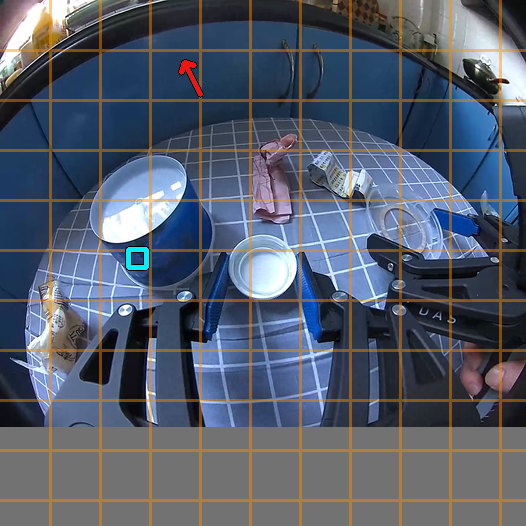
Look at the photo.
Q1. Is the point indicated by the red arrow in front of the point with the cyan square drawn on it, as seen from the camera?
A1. No

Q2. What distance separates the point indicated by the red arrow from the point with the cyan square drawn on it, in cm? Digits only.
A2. 21.9

